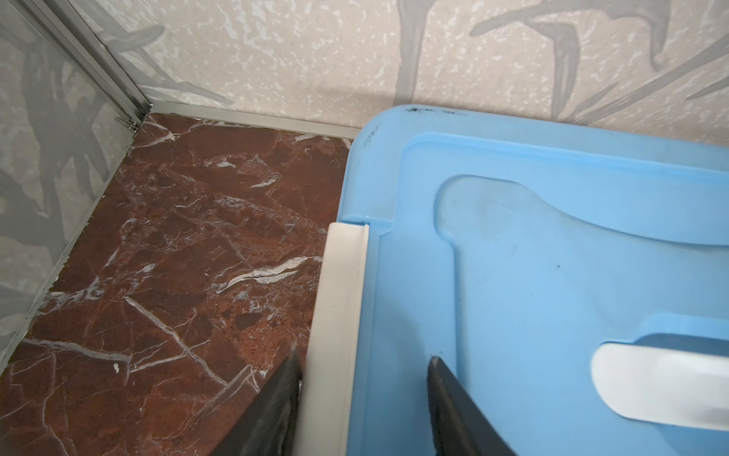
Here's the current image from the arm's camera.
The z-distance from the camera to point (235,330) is 10.3 in.
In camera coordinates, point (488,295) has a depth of 4.2 in.
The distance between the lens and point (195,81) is 14.0 in.
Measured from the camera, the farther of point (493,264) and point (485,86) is point (485,86).
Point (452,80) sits 12.5 in from the camera.
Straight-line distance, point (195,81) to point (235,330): 12.6 in.
